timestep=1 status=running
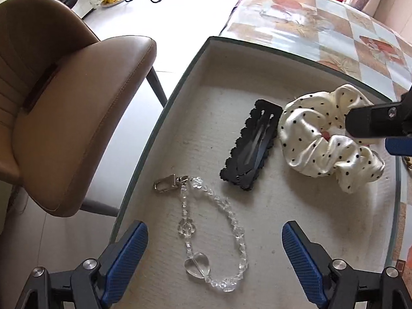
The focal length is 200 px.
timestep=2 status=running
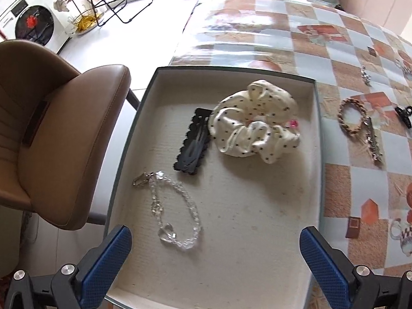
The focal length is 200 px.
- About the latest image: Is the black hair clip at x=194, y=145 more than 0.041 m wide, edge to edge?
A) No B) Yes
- A) No
